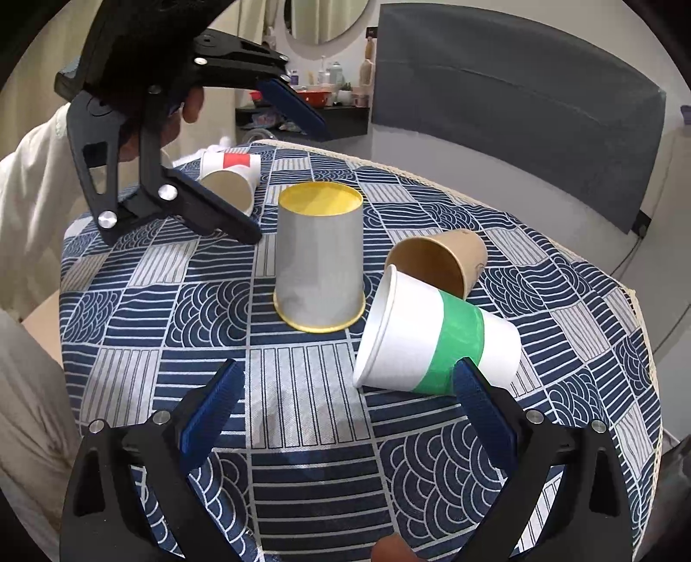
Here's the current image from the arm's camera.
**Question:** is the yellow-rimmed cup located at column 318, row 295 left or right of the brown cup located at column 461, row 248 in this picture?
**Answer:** Left

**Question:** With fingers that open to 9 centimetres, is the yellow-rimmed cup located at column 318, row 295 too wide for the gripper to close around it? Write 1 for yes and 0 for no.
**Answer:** 0

